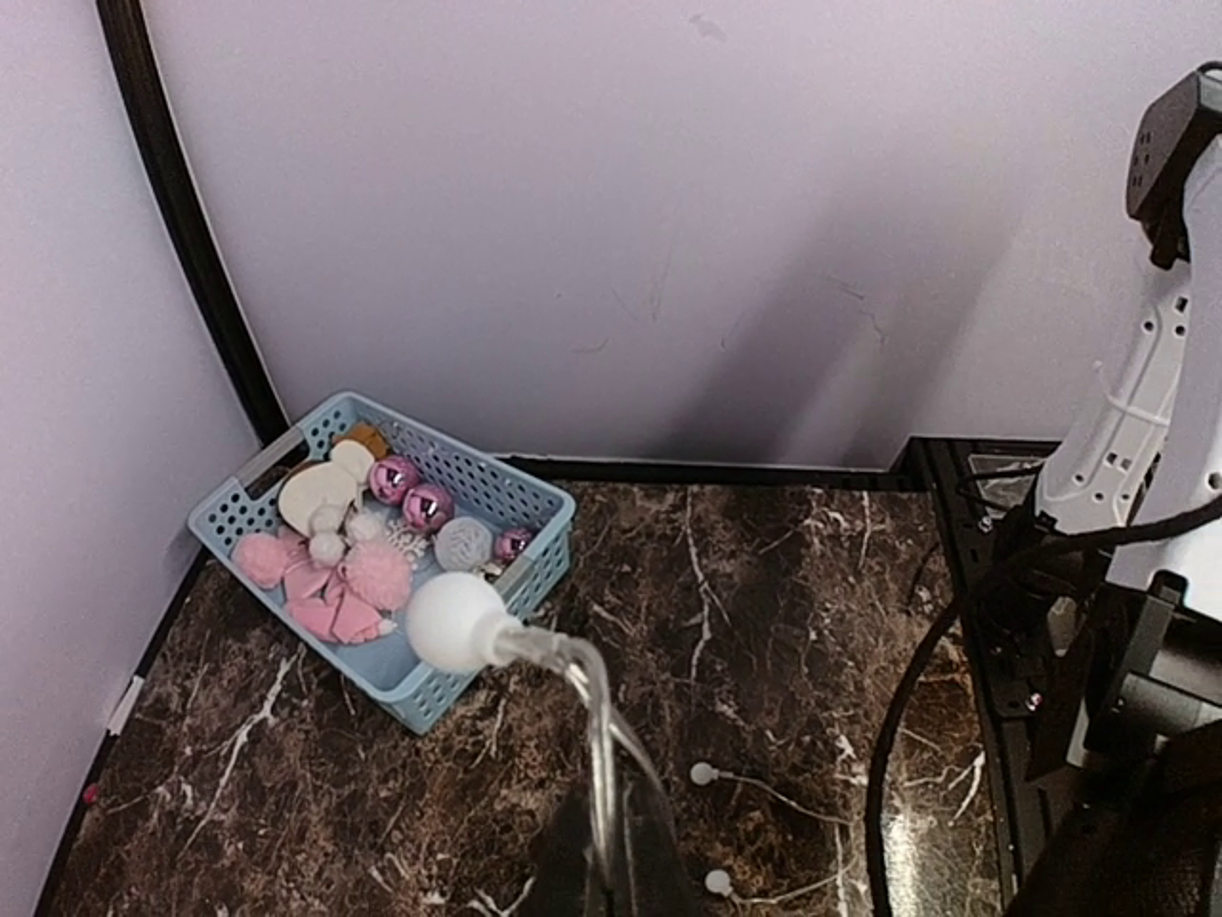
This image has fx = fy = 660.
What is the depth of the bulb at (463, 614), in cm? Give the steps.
True span ≈ 1.5 cm
Opposite edges: (463, 574), (463, 671)
Apparent span = 671 - 574 = 97 px
Depth = focal length × true span / apparent span = 660 × 1.5 / 97 = 10.2 cm
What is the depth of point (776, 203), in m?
0.487
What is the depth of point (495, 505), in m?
0.560
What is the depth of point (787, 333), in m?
0.572
